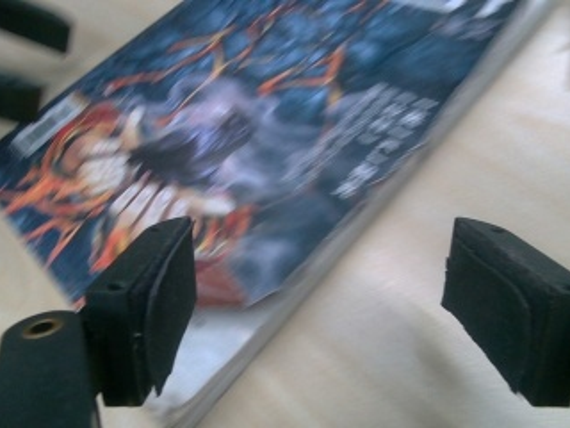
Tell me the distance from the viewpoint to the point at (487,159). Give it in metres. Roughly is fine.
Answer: 0.15
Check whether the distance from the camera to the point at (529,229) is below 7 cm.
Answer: nope
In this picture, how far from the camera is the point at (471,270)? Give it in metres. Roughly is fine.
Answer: 0.08
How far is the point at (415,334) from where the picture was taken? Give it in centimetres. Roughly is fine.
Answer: 13
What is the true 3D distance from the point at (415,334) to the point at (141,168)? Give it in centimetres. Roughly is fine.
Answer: 13
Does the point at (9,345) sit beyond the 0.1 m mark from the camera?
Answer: nope
